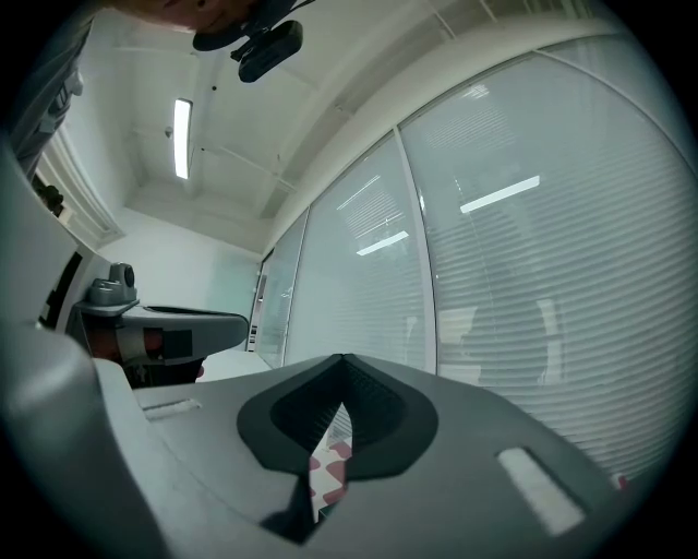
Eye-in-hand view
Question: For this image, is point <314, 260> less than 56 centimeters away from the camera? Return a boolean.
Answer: False

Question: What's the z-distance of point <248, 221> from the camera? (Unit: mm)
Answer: ~2759 millimeters.

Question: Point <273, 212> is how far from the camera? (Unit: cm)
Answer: ~299.0 centimeters.

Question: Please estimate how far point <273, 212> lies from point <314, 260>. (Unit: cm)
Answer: ~257.0 centimeters.

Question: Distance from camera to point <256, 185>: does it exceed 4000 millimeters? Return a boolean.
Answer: False

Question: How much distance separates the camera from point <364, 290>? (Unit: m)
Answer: ~0.676 meters.

